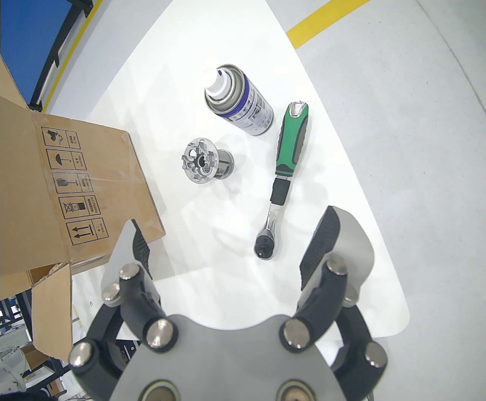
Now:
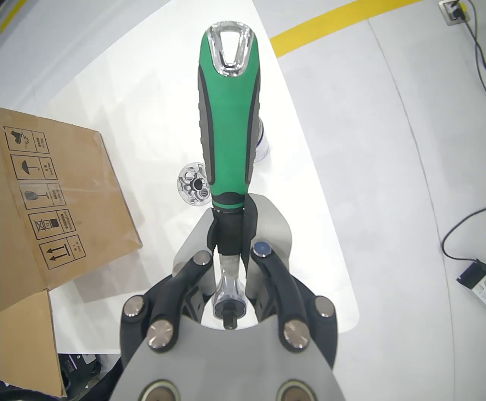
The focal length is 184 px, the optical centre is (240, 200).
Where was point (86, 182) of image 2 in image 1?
[113, 173]
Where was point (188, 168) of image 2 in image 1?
[190, 144]
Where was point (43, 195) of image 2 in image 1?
[72, 182]
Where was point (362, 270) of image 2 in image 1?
[428, 274]
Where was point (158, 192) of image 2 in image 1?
[175, 180]
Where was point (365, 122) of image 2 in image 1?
[413, 96]
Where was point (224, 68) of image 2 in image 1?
moved
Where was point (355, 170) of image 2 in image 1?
[409, 153]
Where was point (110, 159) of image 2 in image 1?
[137, 155]
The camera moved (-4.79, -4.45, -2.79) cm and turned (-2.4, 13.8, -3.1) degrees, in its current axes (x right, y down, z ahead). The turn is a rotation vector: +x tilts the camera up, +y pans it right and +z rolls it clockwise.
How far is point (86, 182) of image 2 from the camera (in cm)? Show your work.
In image 1: (113, 173)
Lens distortion: too large to triangulate
Estimated depth ≈ 28.2 cm
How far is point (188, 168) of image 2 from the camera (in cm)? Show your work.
In image 1: (190, 144)
Lens distortion: small
Corrected for the turn = (190, 144) rotated by (2.4, -13.8, 3.1) degrees = (141, 125)
Parallax in x = 141 - 188 = -47 px
Pixels from centre = 141 - 240 = -99 px
Depth = (focal length · move right - pixels from centre · move ahead) / parallax = (184 · (-4.79) - (-99) · (-2.79)) / (-47) = (-881.36 - 276.21) / (-47) = -1157.57 / (-47) = 24.6 cm
